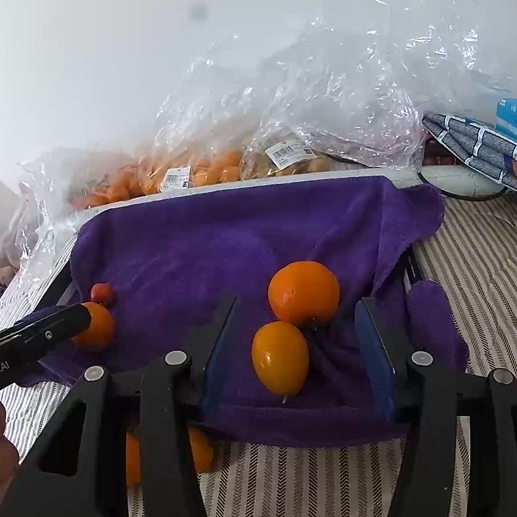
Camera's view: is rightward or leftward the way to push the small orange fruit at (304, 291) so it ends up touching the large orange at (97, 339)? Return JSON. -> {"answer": "leftward"}
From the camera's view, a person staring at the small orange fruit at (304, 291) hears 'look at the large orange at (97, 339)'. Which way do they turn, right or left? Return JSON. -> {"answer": "left"}
